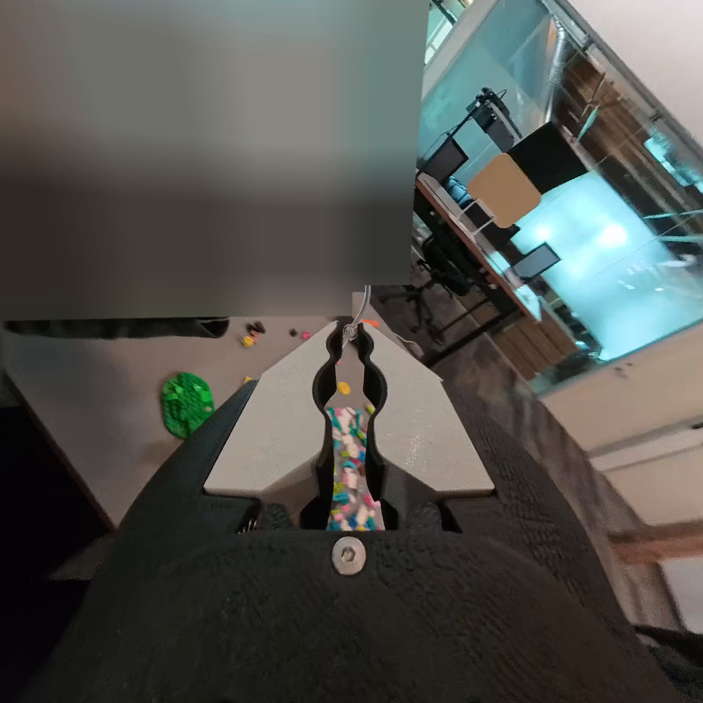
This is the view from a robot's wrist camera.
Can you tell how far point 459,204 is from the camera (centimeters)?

241.7

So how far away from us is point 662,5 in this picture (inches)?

95.4

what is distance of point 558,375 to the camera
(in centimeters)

386.5

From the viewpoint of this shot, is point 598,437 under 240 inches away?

Yep.

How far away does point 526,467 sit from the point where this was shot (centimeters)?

6.9

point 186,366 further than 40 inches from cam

Nope.

